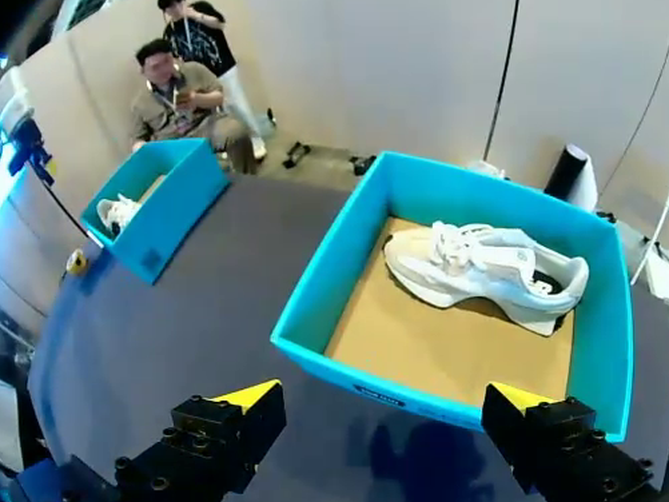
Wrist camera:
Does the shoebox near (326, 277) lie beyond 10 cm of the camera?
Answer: yes
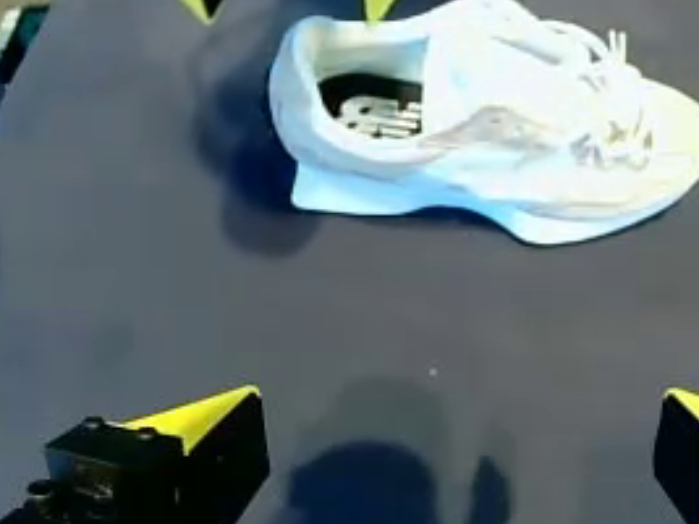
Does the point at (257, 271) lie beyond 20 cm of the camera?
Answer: yes
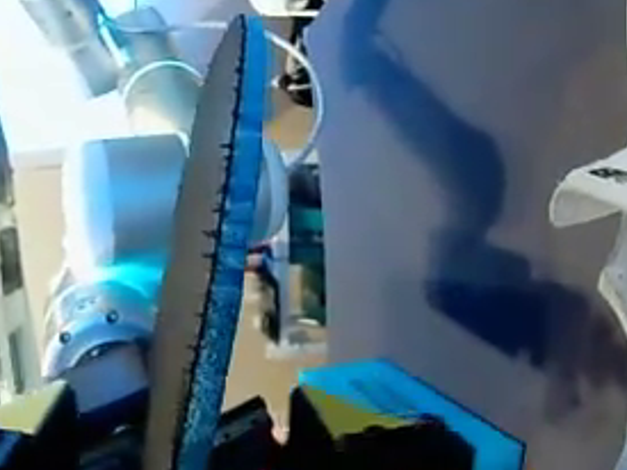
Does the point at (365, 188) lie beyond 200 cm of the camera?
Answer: no
